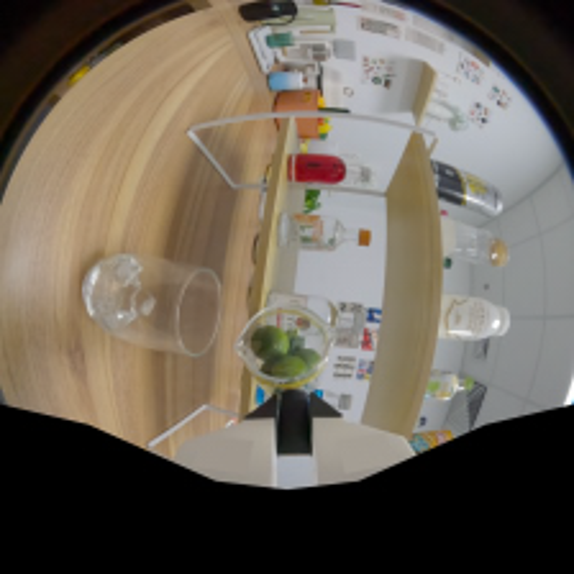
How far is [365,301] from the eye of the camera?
6.397ft

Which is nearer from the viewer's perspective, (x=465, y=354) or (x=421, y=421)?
(x=421, y=421)

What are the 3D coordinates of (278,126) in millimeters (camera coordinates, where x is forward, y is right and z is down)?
(644, -33, -578)

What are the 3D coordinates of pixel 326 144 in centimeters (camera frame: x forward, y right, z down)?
(65.2, 13.7, -50.0)

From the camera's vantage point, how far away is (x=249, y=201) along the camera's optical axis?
54.7 centimetres

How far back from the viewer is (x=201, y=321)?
17.3 cm

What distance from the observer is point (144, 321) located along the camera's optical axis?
0.383 ft

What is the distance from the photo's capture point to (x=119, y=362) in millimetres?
194

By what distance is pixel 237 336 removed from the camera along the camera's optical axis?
574 mm

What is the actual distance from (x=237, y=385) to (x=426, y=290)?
57.5 centimetres

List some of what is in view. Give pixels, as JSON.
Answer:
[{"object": "lime cup", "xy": [285, 344]}, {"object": "glass", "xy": [152, 303]}]

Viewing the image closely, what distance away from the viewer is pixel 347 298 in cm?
197.8

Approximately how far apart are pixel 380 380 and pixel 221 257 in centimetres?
37.0

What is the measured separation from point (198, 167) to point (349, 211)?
1973mm

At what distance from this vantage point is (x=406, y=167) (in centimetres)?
25.0

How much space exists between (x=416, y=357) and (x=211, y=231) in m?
0.376

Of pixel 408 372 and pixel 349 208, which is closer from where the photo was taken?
pixel 408 372

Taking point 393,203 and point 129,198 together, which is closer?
point 129,198
